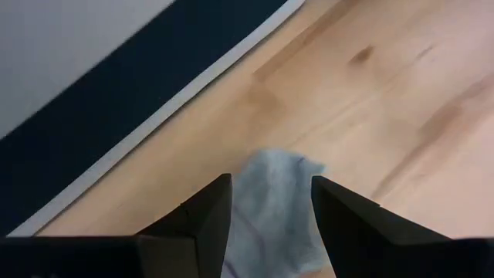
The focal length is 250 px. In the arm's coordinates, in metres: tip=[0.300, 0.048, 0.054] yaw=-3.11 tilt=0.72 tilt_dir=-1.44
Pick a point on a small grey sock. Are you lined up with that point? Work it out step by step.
Small grey sock: at (272, 204)
Spot straight below the gripper: (272, 200)
Error right in the image ~ -0.001 m
Error up in the image ~ -0.002 m
Image right, in the arm's axes = (cos(yaw), sin(yaw)) = (cos(-3.11), sin(-3.11)) = (-1.000, -0.032)
Image up, in the arm's axes = (-sin(yaw), cos(yaw)) = (0.032, -1.000)
Move = error right * image right + error up * image up = -0.001 * (-1.000, -0.032) + (-0.002) * (0.032, -1.000) = (0.001, 0.002) m
Goal = tip + move = (0.300, 0.048) + (0.001, 0.002) = (0.301, 0.050) m
Length of the move = sqrt(0.001**2 + 0.002**2) = 0.002 m
Lined up (within 0.02 m)? 0.002 < 0.02, so yes
